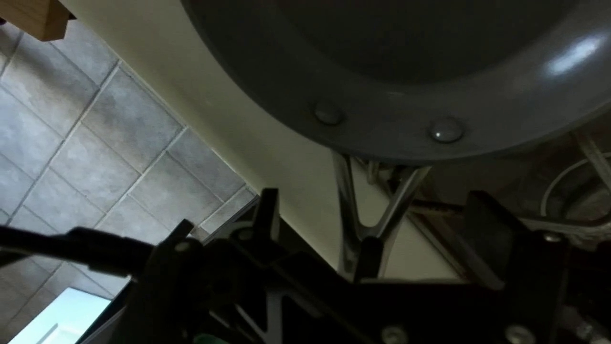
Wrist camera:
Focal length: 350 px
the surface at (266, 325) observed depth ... 4.1 in
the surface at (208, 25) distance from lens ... 5.8 in
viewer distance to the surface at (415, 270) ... 11.0 in
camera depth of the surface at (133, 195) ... 56.6 in
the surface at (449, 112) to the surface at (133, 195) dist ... 58.9 in
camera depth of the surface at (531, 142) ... 5.8 in
